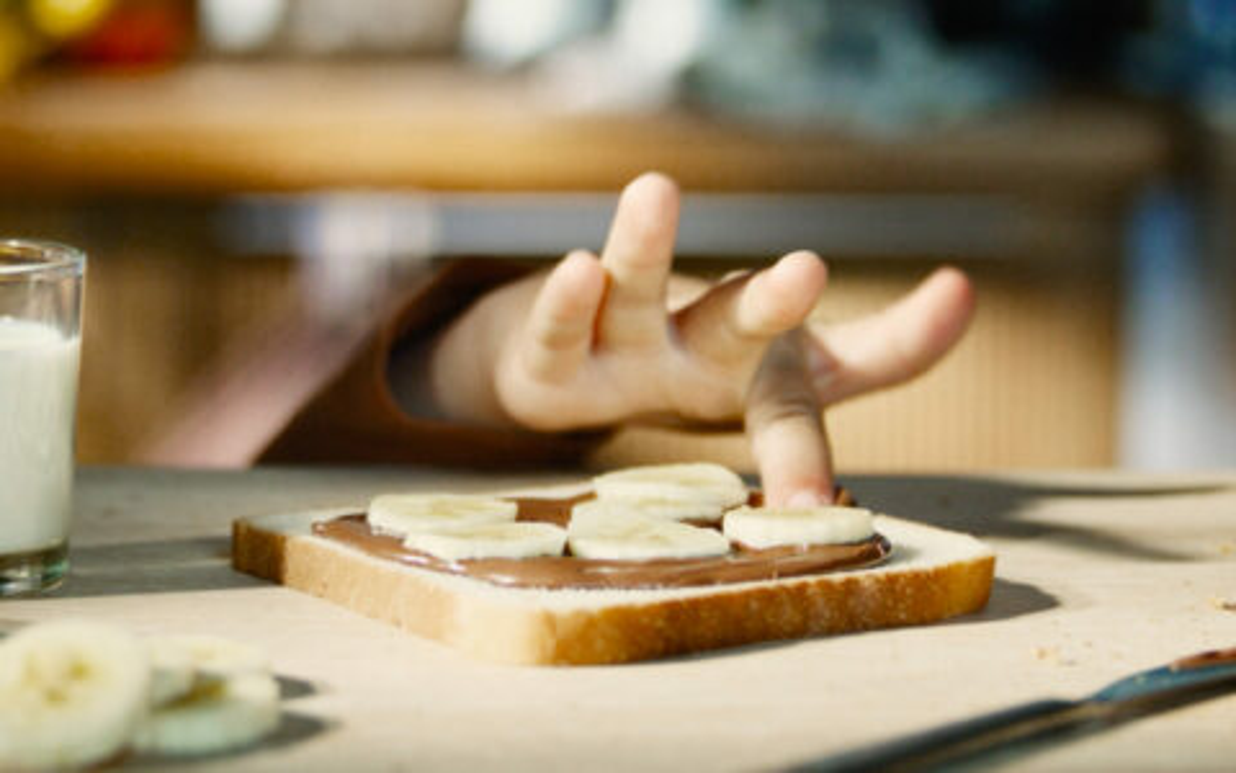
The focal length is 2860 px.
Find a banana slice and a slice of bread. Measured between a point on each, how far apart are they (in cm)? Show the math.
Banana slice: pixel (637, 537), depth ≈ 54.8 cm
Slice of bread: pixel (624, 614), depth ≈ 51.5 cm
Offset across the image ≈ 1.2 cm
Depth offset = 54.8 - 51.5 = 3.3 cm
Total distance = sqrt(offset across the image^2 + depth offset^2) = sqrt(1.2^2 + 3.3^2) = 3.5 cm
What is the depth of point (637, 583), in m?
0.529
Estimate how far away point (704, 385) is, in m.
0.686
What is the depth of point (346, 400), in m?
0.817
